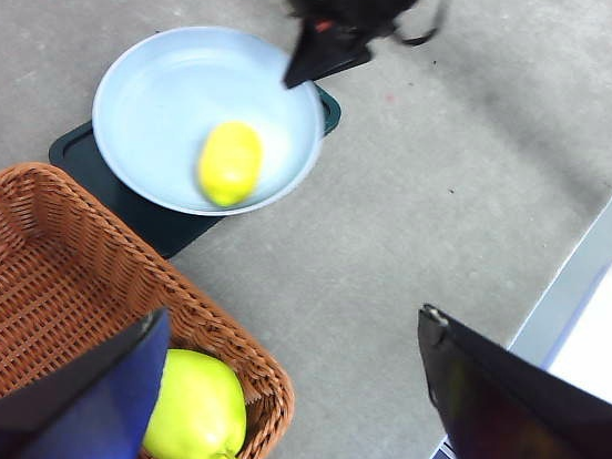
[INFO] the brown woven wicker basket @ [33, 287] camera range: 40.5 centimeters.
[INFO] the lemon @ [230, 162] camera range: 44.1 centimeters.
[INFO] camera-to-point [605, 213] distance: 54.4 centimeters.
